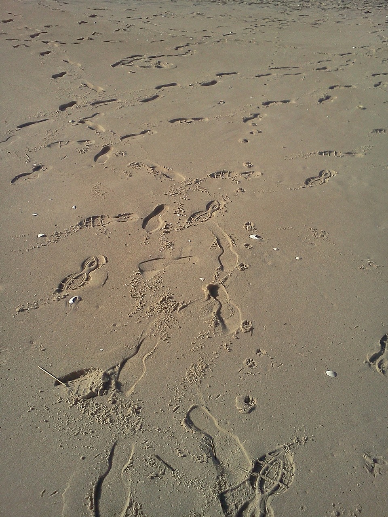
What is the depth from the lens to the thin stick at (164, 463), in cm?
219.5
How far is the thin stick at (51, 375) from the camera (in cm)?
257.4
